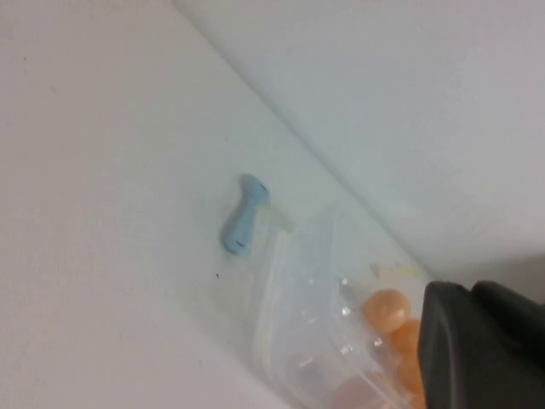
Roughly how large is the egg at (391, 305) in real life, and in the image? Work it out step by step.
True size ≈ 4.4 cm
Edges: (371, 324), (404, 295)
Size in the image = √((404 - 371)² + (324 - 295)²) = 44 px
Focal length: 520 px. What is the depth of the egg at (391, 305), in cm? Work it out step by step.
Distance = focal length · true size / size in the image = 520 · 4.4 / 44 = 52.0 cm
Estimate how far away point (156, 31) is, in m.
0.60
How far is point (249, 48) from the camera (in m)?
0.74
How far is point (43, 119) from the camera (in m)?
0.34
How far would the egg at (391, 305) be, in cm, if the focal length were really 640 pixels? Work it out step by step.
Distance = focal length · true size / size in the image = 640 · 4.4 / 44 = 64.0 cm
